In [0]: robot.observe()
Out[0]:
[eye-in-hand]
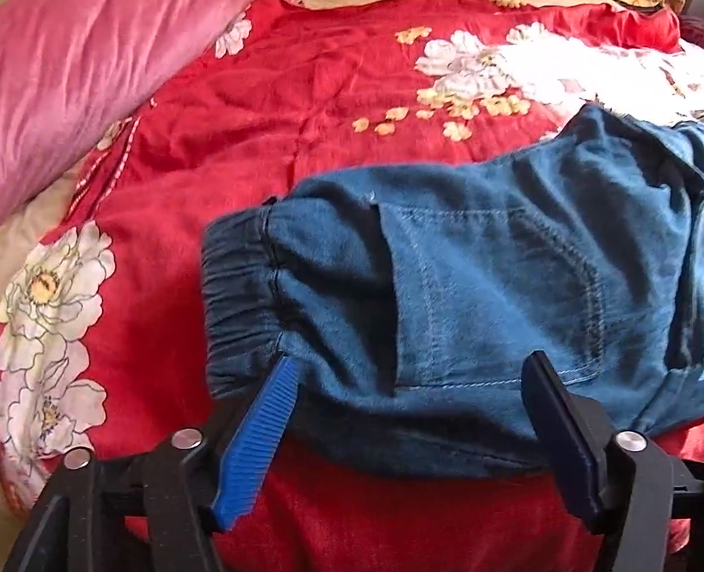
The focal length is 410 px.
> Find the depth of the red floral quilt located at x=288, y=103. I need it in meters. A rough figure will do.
0.34
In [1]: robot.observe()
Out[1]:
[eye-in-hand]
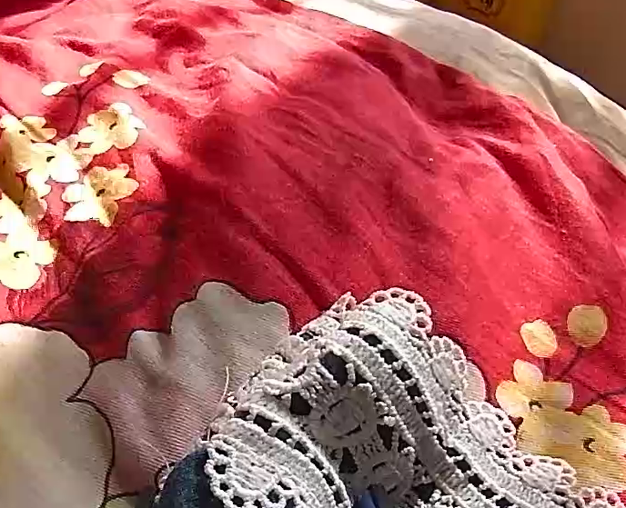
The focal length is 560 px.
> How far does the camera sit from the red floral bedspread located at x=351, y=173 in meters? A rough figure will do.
0.19
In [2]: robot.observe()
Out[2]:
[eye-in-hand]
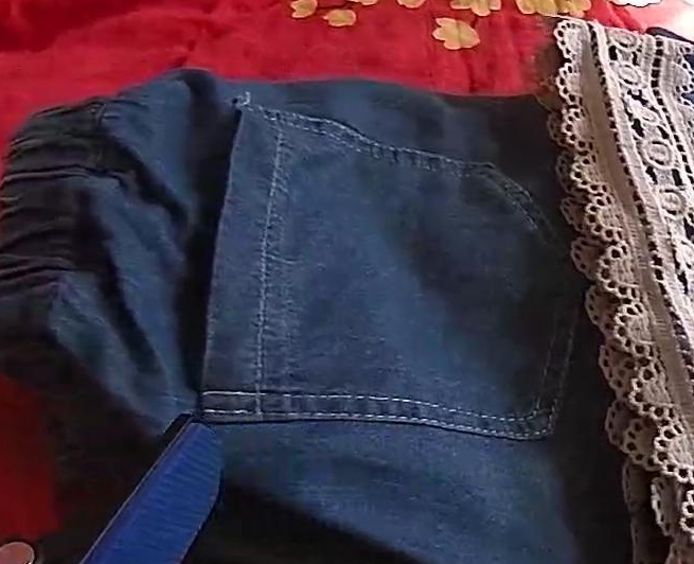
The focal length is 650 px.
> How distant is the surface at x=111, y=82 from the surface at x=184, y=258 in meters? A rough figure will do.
0.15
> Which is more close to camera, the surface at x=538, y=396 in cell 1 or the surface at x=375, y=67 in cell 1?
surface at x=538, y=396 in cell 1
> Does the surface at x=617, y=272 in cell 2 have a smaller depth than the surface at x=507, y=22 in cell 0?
Yep.
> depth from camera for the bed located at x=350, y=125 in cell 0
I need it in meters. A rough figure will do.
0.31
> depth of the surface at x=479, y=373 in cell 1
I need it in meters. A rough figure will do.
0.15
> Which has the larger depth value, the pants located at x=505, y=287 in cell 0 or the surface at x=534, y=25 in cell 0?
surface at x=534, y=25 in cell 0
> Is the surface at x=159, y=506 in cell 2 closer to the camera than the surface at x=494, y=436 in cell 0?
Yep.
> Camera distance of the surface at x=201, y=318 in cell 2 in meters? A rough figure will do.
0.16
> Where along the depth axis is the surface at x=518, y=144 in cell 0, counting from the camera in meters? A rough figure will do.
0.28
